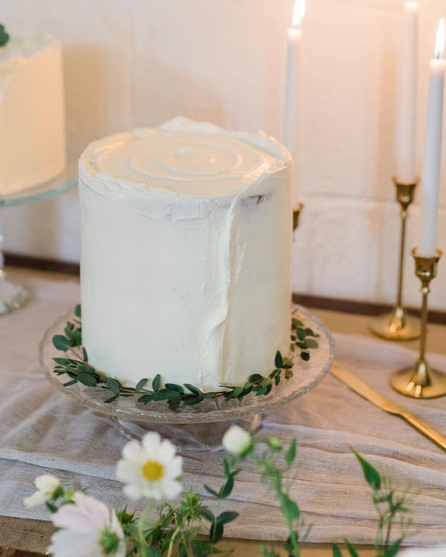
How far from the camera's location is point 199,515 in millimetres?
592

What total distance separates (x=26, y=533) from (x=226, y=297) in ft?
0.77

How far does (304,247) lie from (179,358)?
1.39ft

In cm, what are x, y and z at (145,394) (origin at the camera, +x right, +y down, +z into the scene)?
(-6, 9, 75)

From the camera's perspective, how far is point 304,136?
3.59 feet

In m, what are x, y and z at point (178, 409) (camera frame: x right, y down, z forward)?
(-0.04, 0.10, 0.76)

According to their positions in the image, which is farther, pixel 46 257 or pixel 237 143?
pixel 46 257

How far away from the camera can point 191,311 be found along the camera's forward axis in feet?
2.43

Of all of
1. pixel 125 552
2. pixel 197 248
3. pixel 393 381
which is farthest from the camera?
pixel 393 381

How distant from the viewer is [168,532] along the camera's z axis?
0.66m

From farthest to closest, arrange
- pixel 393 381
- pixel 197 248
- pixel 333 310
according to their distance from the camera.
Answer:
pixel 333 310 → pixel 393 381 → pixel 197 248

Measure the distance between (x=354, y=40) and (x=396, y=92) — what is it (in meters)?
0.07

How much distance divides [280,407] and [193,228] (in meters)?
0.22

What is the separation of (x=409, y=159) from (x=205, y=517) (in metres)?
0.54

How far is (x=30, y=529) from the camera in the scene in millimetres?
733

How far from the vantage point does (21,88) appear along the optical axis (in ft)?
3.15

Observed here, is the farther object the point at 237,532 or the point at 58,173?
the point at 58,173

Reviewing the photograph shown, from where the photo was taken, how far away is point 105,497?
0.76 metres

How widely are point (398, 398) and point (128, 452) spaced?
435mm

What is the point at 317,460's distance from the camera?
81 centimetres

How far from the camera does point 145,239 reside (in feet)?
2.38

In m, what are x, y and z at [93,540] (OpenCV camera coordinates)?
(-0.07, 0.15, 0.53)
